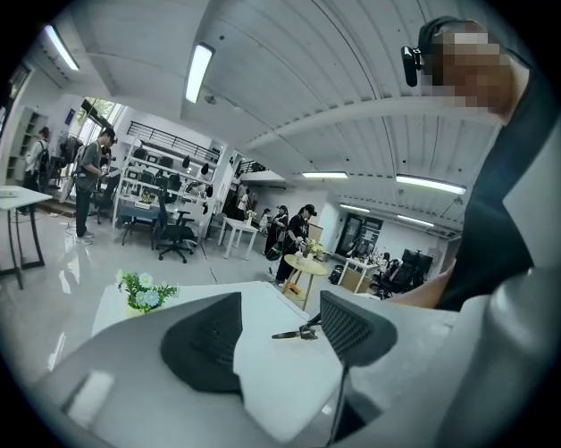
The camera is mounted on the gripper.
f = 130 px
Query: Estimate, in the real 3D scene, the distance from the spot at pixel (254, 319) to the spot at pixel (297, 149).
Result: 3.17 m
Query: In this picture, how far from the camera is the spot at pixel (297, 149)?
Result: 2.81 m
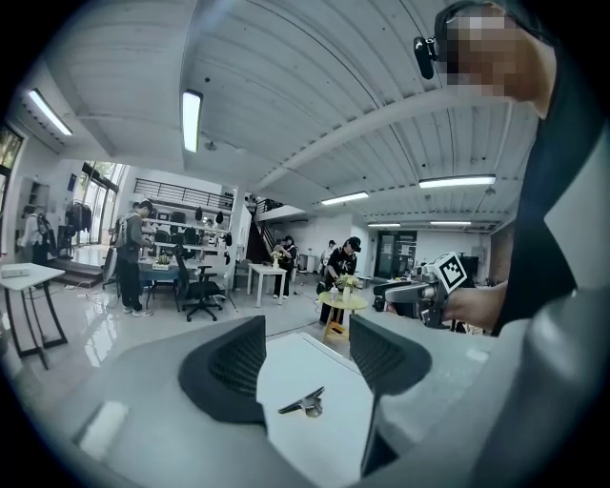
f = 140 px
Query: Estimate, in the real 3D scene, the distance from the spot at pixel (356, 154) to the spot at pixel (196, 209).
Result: 3.23 m
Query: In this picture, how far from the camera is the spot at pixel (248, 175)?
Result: 3.22 m
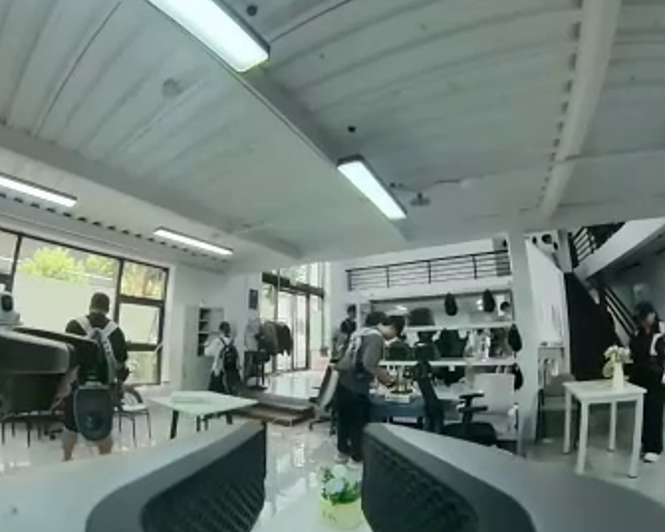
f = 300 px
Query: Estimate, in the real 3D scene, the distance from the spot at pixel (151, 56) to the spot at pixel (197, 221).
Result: 2.15 m
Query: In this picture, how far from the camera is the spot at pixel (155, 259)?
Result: 4.82 m
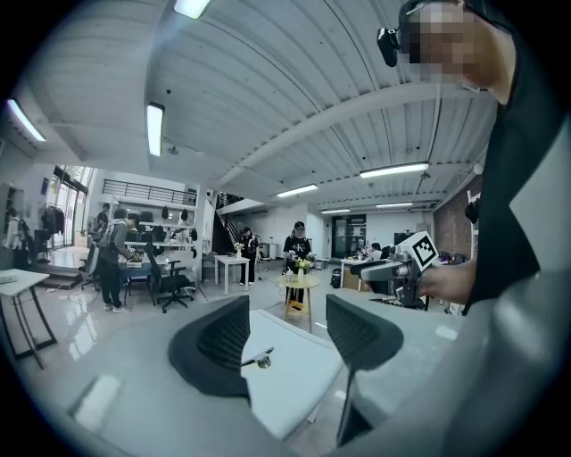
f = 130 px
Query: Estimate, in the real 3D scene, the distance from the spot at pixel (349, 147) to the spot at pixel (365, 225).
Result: 3.70 m
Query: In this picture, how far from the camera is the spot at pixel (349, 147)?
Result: 2.04 m
